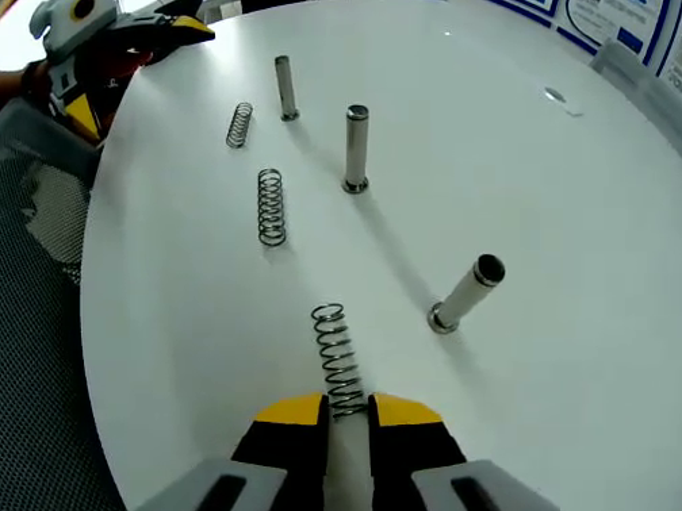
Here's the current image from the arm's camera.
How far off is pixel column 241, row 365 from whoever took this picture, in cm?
12.7 cm
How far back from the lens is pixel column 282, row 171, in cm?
19.0 cm
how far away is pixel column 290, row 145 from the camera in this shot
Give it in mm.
204 mm
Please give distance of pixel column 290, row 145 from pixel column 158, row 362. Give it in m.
0.174 m
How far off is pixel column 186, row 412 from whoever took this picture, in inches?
4.5 in
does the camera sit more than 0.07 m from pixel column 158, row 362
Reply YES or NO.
YES
